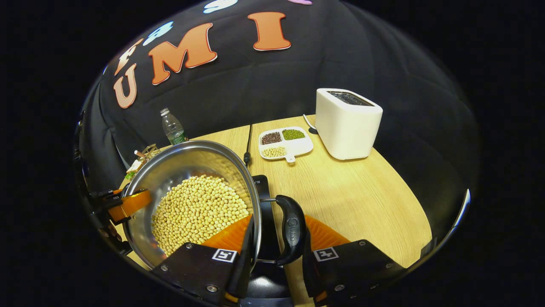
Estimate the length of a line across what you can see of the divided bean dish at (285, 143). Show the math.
Physical size ≈ 15.4 cm
Edges: (258, 148), (312, 142)
Size in the image = √((312 - 258)² + (148 - 142)²) = 54 px
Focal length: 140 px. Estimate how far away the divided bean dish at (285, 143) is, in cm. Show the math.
Depth = focal length × physical size / size in the image = 140 × 15.4 / 54 = 39.9 cm
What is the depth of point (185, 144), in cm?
19.2
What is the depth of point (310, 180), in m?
0.277
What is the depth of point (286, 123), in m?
0.516
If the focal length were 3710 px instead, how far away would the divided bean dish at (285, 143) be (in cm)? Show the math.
Depth = focal length × physical size / size in the image = 3710 × 15.4 / 54 = 1058.0 cm
